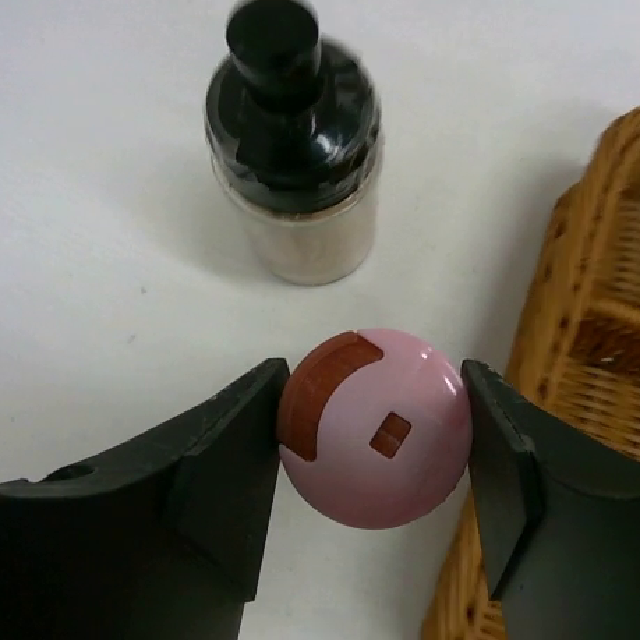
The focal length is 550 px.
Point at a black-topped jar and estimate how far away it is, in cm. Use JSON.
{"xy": [294, 138], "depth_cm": 16.6}
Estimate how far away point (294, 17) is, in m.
0.14
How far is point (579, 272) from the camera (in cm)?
21.9
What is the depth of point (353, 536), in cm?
24.5
